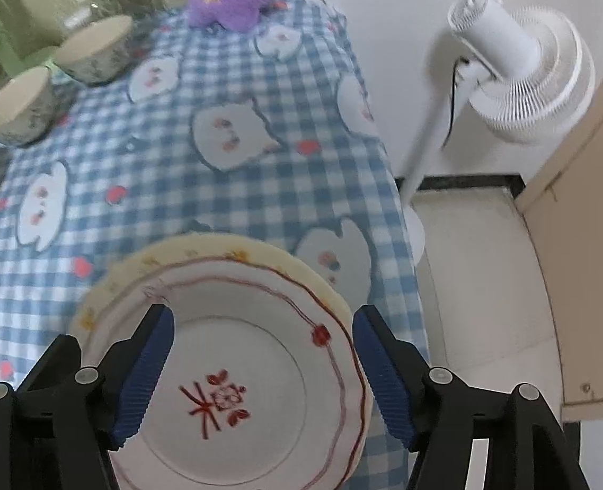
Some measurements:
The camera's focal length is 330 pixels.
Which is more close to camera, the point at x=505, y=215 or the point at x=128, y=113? the point at x=128, y=113
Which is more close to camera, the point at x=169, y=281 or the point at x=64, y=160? the point at x=169, y=281
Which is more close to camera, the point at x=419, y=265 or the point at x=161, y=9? the point at x=161, y=9
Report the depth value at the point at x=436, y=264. ~41.2 inches
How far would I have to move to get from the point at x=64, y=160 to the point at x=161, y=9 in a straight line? ~13.9 inches
